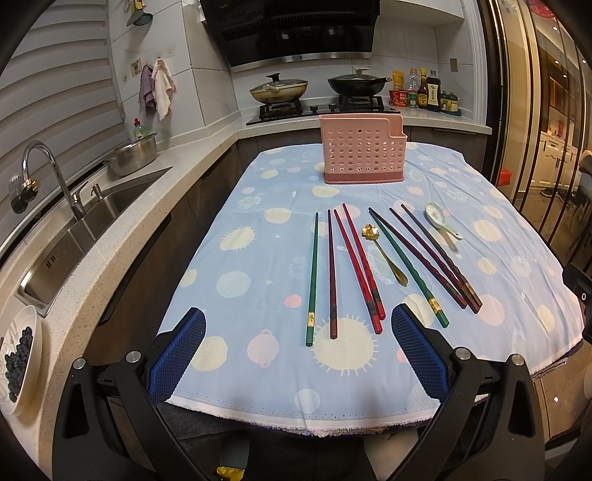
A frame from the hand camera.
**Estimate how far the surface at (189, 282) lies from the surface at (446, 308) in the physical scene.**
Approximately 34.3 centimeters.

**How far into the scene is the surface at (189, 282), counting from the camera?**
Approximately 30.3 centimeters.

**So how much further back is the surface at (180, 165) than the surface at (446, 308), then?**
Approximately 39.3 centimeters.

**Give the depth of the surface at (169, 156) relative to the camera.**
Approximately 77.9 centimeters.

